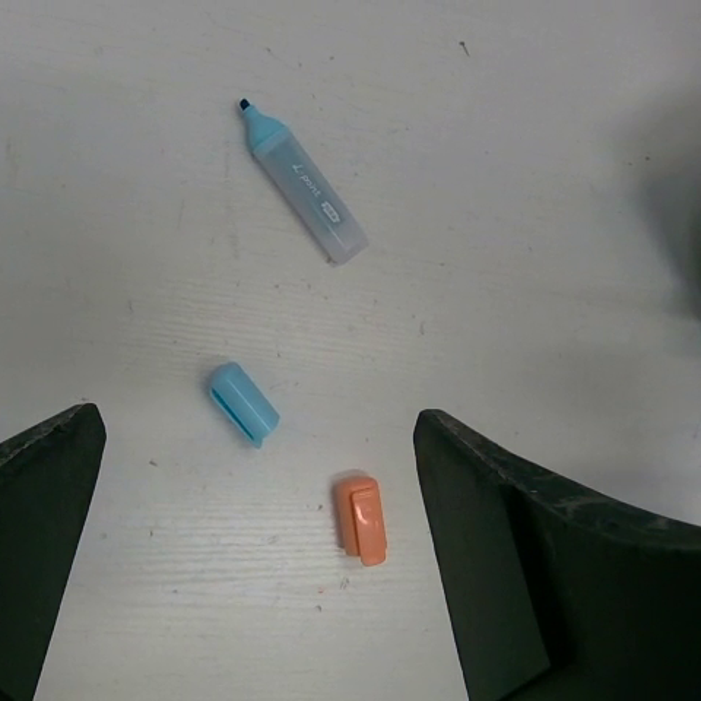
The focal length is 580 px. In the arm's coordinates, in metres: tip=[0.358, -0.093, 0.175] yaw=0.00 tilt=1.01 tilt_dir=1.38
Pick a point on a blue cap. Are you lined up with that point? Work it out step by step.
Blue cap: pixel (234, 390)
Going straight down, the gripper lands at: (181, 414)
Offset right in the picture ≈ 0.023 m
Offset up in the picture ≈ 0.012 m
Picture right, in the arm's axes = (cos(yaw), sin(yaw)) = (cos(0.00), sin(0.00)) = (1.000, 0.000)
Picture up, in the arm's axes = (-sin(yaw), cos(yaw)) = (0.000, 1.000)
Move = offset right × picture right + offset up × picture up = 0.023 × (1.000, 0.000) + 0.012 × (0.000, 1.000) = (0.023, 0.012) m
New position = tip + move = (0.358, -0.093) + (0.023, 0.012) = (0.381, -0.081) m
Length of the move = √(0.023² + 0.012²) = 0.026 m
Lined up (within 0.02 m)? 0.026 ≥ 0.02, so no
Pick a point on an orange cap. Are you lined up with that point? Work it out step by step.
Orange cap: pixel (361, 517)
Going straight down, the gripper lands at: (181, 414)
Offset right in the picture ≈ 0.096 m
Offset up in the picture ≈ -0.055 m
Picture right, in the arm's axes = (cos(yaw), sin(yaw)) = (cos(0.00), sin(0.00)) = (1.000, 0.000)
Picture up, in the arm's axes = (-sin(yaw), cos(yaw)) = (0.000, 1.000)
Move = offset right × picture right + offset up × picture up = 0.096 × (1.000, 0.000) + (-0.055) × (0.000, 1.000) = (0.096, -0.055) m
New position = tip + move = (0.358, -0.093) + (0.096, -0.055) = (0.454, -0.148) m
Length of the move = √(0.096² + (-0.055)²) = 0.111 m
Lined up (within 0.02 m)? 0.111 ≥ 0.02, so no
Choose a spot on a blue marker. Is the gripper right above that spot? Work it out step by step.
Blue marker: pixel (276, 149)
Going straight down, the gripper lands at: (181, 414)
Offset right in the picture ≈ 0.045 m
Offset up in the picture ≈ 0.142 m
Picture right, in the arm's axes = (cos(yaw), sin(yaw)) = (cos(0.00), sin(0.00)) = (1.000, 0.000)
Picture up, in the arm's axes = (-sin(yaw), cos(yaw)) = (0.000, 1.000)
Move = offset right × picture right + offset up × picture up = 0.045 × (1.000, 0.000) + 0.142 × (0.000, 1.000) = (0.045, 0.142) m
New position = tip + move = (0.358, -0.093) + (0.045, 0.142) = (0.403, 0.049) m
Length of the move = √(0.045² + 0.142²) = 0.149 m
Lined up (within 0.02 m)? 0.149 ≥ 0.02, so no
